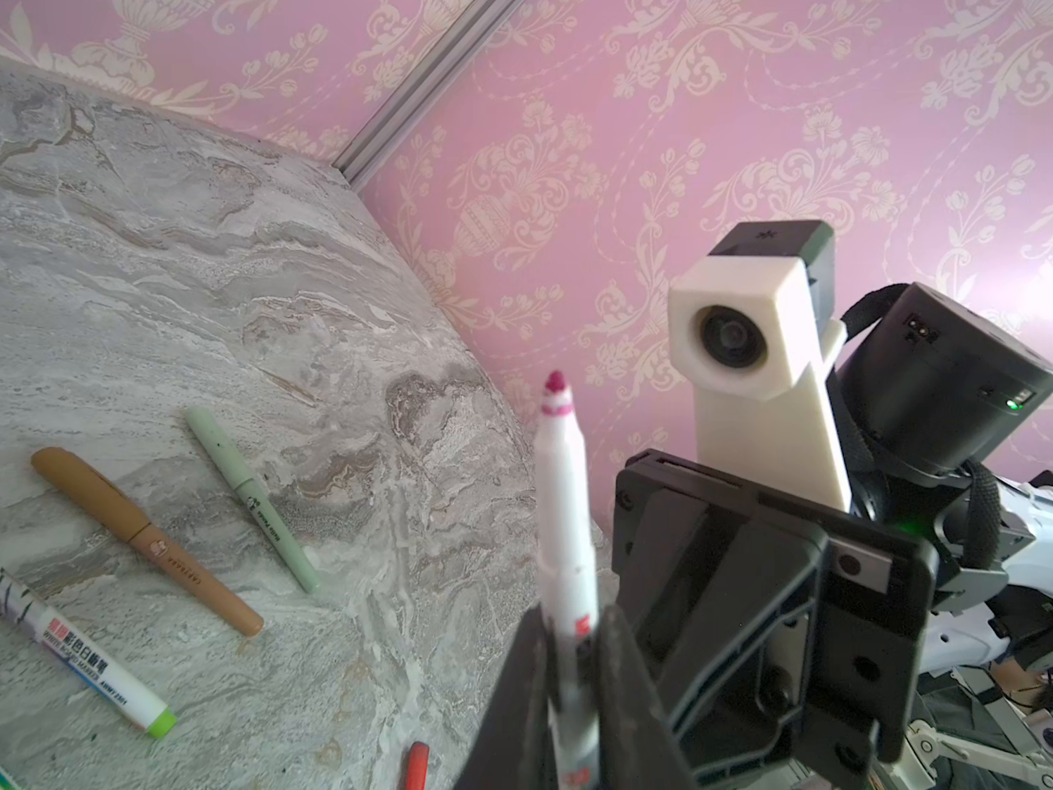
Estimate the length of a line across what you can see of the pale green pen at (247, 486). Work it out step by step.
Physical size ≈ 13.9 cm
Edge pixels: (192, 406), (317, 589)
Size in the image = sqrt((317 - 192)^2 + (589 - 406)^2) = 222 px
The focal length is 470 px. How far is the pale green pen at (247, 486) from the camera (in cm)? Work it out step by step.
Distance = focal length * physical size / size in the image = 470 * 13.9 / 222 = 29.4 cm
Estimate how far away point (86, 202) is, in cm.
34.9
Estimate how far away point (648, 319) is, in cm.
70.8
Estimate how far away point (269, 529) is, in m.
0.306
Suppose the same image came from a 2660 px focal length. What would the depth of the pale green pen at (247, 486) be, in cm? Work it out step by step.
Distance = focal length * physical size / size in the image = 2660 * 13.9 / 222 = 166.5 cm
